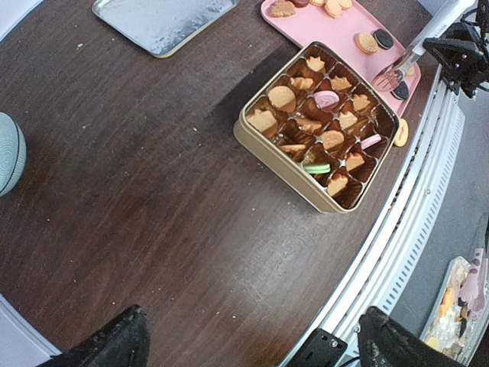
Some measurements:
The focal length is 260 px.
hand right of the pink cookie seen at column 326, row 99?
=> Nope.
are my fingertips left of the gold tin seen at column 377, row 118?
=> Yep.
Hey, if I want the gripper to keep clear of the pink cookie, should it head down or up in the picture?
=> Down.
